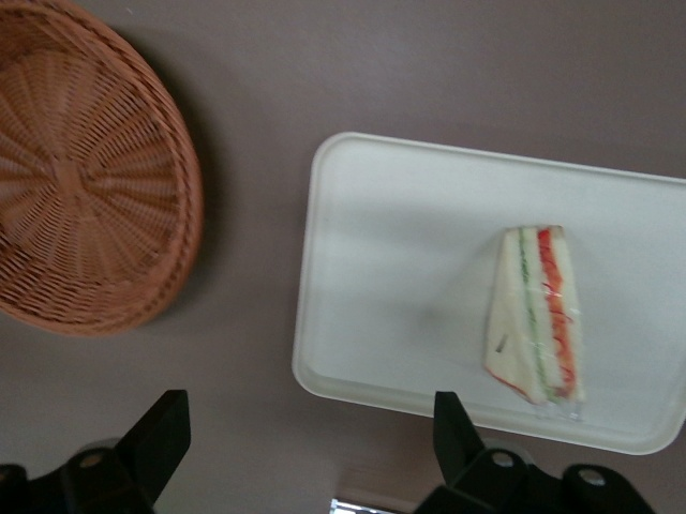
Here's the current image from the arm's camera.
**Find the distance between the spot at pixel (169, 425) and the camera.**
13.2 centimeters, roughly.

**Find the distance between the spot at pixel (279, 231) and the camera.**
39.6 centimeters, roughly.

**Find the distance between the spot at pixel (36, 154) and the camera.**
39.2 centimeters, roughly.

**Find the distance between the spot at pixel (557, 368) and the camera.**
29.5 centimeters, roughly.

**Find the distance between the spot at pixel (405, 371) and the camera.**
42.4 centimeters, roughly.

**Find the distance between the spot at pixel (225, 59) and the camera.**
35.4 centimeters, roughly.

